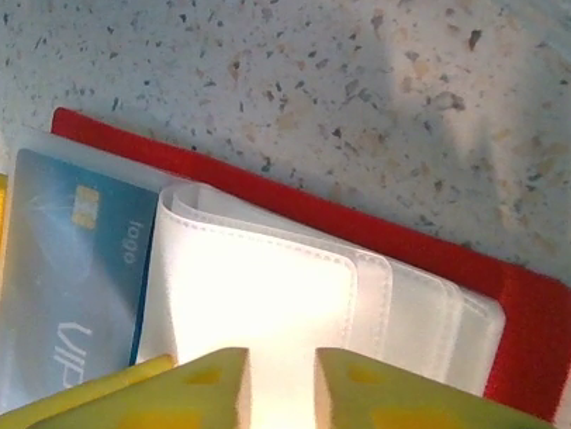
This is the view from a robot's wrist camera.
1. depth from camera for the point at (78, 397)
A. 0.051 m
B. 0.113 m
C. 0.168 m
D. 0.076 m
B
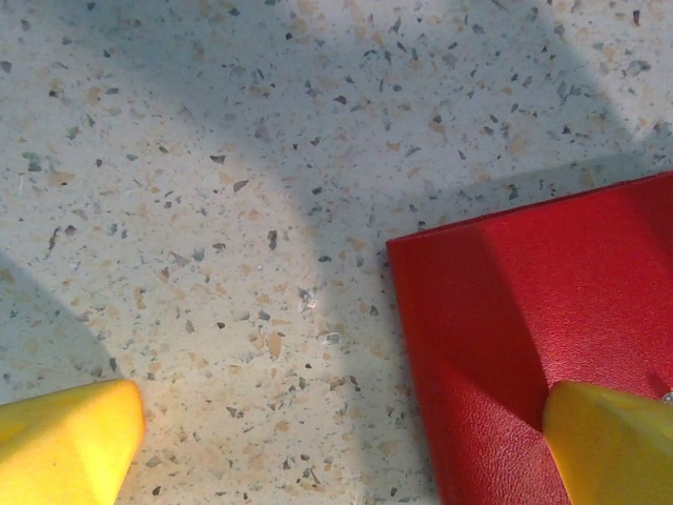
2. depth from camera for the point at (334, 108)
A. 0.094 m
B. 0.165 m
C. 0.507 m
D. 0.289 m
A
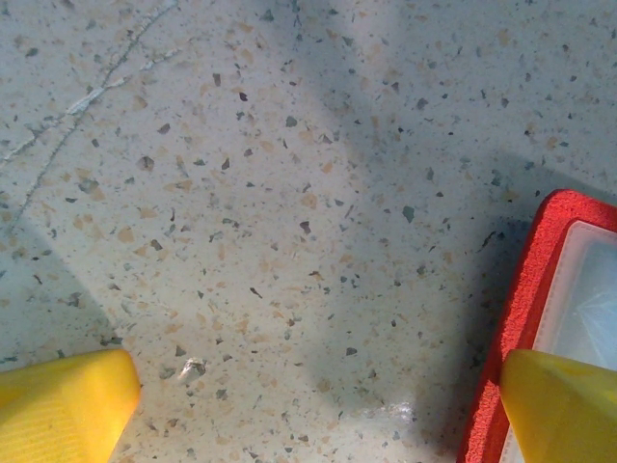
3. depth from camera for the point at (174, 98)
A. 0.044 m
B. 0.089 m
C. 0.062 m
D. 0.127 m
B
